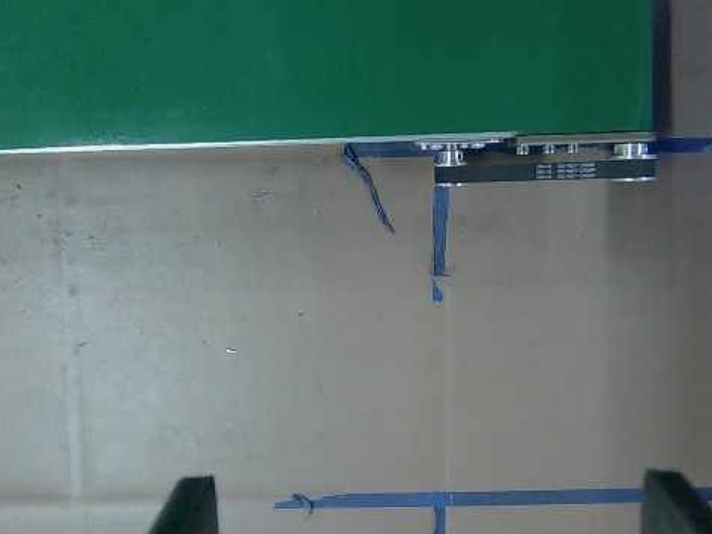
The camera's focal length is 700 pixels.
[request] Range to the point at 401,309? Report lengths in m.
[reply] 0.467 meters
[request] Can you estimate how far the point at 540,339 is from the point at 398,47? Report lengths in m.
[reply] 0.217 meters
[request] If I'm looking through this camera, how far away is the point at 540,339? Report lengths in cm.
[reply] 46.9 centimeters
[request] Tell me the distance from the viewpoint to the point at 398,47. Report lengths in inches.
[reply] 14.9 inches
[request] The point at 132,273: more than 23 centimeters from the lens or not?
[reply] yes
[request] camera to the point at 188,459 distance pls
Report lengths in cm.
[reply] 48.3 centimeters
